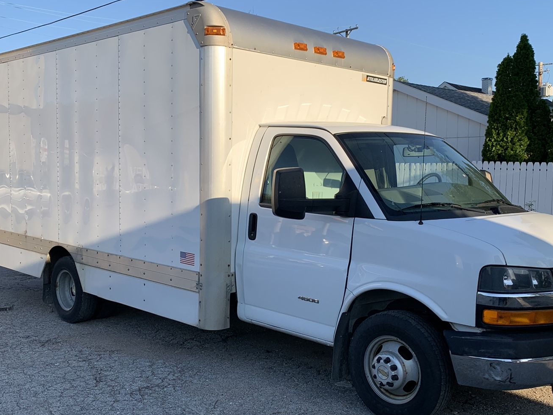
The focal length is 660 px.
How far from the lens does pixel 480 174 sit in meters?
5.70

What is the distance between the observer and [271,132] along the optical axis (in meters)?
5.58

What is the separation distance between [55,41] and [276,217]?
12.4 ft

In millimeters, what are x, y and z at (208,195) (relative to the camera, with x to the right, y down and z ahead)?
(-570, -97, 5510)

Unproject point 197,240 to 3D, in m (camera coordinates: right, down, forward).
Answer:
(-0.67, 0.29, 5.59)

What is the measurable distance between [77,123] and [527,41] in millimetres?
12518

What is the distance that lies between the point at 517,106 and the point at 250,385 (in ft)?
41.4

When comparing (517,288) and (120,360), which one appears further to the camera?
(120,360)

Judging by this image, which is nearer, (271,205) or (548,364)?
(548,364)

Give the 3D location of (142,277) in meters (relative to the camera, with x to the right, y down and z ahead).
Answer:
(-1.29, 0.67, 6.28)

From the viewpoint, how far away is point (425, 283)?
4328 millimetres

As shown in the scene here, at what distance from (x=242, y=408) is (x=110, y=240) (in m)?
2.54

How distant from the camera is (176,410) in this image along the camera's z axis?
491 centimetres

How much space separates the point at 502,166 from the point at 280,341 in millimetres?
10617

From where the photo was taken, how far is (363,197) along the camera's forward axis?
4783 millimetres

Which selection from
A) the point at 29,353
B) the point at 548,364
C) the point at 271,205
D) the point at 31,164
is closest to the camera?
the point at 548,364

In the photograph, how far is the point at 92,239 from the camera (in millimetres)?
6932

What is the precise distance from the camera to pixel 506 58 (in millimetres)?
15970

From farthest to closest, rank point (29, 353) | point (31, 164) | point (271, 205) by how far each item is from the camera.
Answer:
point (31, 164), point (29, 353), point (271, 205)

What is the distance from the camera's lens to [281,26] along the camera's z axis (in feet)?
19.7

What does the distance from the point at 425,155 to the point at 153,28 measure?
272 cm

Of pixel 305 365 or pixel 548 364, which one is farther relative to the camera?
pixel 305 365

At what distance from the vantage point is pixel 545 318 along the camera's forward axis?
4.09 metres
